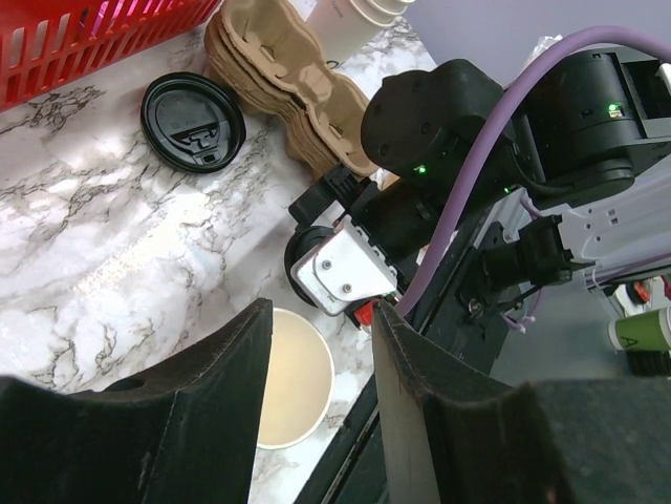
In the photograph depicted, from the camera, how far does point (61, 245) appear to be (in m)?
0.31

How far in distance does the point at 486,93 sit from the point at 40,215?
0.32 m

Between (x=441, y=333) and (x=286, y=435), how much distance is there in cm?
32.4

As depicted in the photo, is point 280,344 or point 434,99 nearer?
point 434,99

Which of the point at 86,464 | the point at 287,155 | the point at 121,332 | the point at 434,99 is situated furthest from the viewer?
the point at 287,155

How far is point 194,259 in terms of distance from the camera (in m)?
0.37

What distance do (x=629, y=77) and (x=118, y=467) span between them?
0.928 ft

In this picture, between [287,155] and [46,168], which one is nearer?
[46,168]

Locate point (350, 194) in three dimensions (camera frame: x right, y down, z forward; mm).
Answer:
(11, -54, 360)

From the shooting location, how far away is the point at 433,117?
0.706 ft

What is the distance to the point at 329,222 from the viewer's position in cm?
47.3

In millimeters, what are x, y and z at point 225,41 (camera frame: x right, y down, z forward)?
(-100, -192, 364)

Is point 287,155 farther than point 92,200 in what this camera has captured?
Yes

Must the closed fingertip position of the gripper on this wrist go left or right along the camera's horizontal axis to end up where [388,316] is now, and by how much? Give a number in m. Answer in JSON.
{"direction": "right", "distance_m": 0.021}

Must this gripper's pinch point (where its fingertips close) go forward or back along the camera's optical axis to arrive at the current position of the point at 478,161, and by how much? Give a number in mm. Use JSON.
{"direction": "forward", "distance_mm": 24}

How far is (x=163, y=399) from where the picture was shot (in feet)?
0.20

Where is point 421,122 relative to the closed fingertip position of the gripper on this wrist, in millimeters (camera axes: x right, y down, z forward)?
(51, -91, 71)

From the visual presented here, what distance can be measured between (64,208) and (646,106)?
0.39 meters

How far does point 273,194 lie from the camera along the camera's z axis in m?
0.44

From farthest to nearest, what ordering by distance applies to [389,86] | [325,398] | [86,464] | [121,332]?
[121,332]
[325,398]
[389,86]
[86,464]

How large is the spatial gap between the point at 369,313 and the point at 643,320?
795 mm

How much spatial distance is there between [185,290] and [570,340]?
68.5cm

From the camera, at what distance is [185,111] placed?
0.38 m

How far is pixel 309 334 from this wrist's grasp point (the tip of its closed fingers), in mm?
146

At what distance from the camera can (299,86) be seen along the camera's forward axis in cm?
40.2

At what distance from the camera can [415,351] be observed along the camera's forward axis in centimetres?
9.5

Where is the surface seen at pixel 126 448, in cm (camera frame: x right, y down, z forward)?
(-2.7, 2.4, 5.1)
